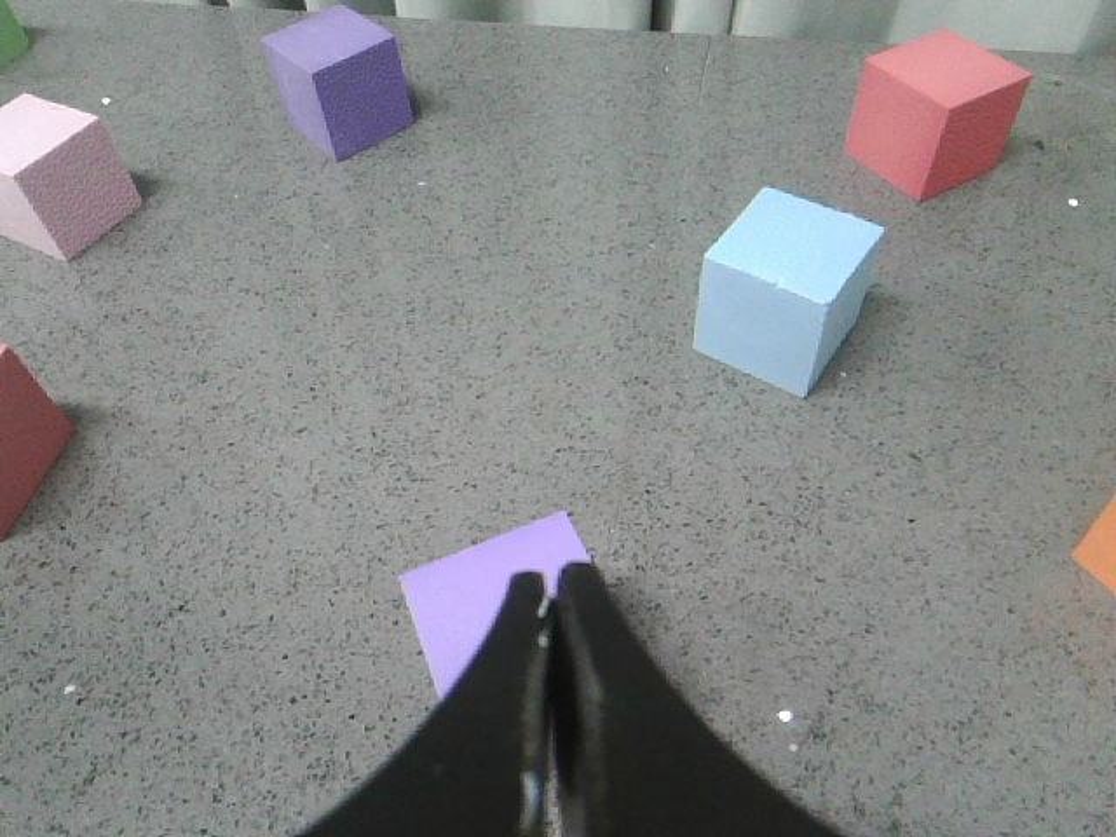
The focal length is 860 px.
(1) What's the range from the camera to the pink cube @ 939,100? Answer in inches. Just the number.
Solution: 17.6
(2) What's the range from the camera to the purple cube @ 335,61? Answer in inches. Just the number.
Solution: 19.8
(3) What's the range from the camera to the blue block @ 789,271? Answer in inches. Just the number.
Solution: 14.6
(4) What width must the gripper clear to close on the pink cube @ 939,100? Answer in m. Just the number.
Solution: 0.088
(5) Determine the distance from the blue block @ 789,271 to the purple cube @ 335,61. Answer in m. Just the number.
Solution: 0.299
